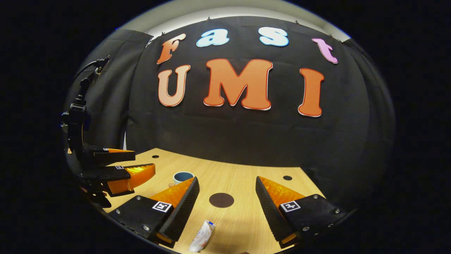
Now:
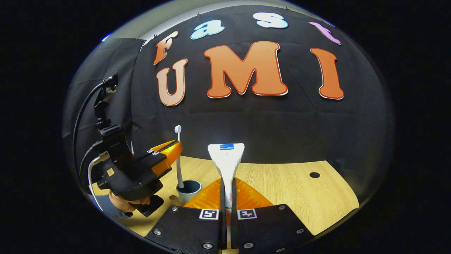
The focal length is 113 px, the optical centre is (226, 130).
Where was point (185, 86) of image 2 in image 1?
[184, 91]
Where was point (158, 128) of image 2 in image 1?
[153, 125]
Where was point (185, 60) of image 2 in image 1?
[188, 66]
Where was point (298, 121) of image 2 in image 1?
[276, 132]
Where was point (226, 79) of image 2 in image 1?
[221, 90]
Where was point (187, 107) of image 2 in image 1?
[183, 110]
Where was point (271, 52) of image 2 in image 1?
[264, 71]
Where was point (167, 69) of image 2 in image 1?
[170, 71]
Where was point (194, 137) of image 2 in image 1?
[185, 137]
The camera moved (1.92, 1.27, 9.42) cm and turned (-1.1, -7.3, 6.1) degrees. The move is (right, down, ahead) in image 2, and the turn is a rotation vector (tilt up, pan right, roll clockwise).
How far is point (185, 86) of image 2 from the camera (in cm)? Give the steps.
Same point in image 1: (184, 91)
Lens distortion: too large to triangulate
Depth by eye ≈ 53.4 cm
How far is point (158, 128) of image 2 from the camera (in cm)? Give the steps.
Same point in image 1: (153, 125)
Lens distortion: too large to triangulate
Depth by eye ≈ 71.3 cm
